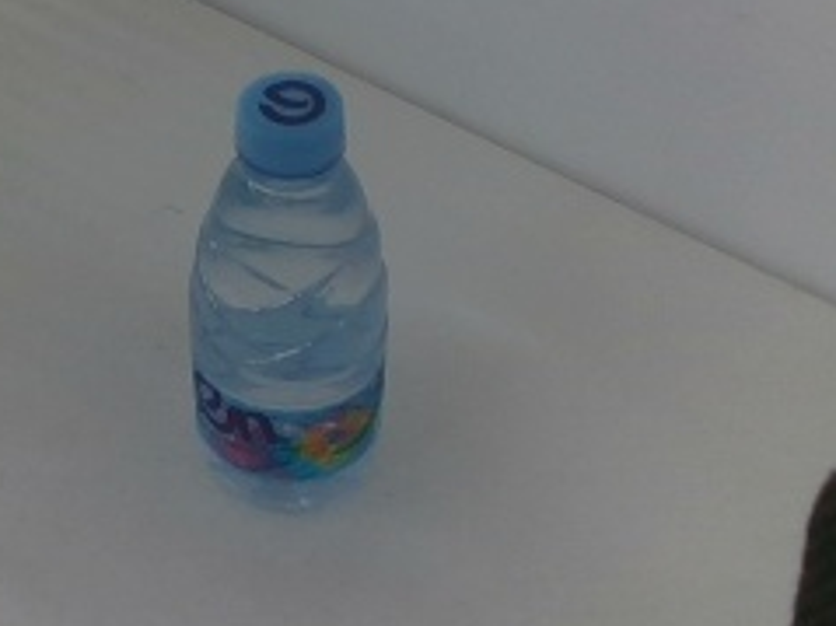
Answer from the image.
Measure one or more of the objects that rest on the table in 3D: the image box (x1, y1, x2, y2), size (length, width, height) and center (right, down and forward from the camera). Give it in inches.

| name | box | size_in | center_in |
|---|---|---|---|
| blue plastic water bottle | [189, 73, 388, 511] | [2.4, 1.3, 6.7] | [-1.6, 0.1, 19.8] |

